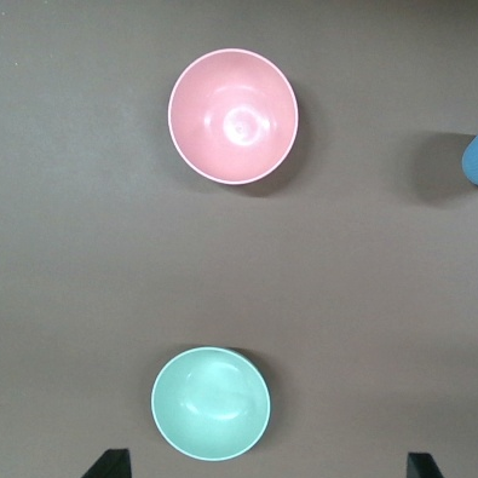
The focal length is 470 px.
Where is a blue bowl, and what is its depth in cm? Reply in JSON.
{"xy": [211, 408], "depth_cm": 58.3}
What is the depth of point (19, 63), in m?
0.53
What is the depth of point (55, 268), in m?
0.56
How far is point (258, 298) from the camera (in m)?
0.57
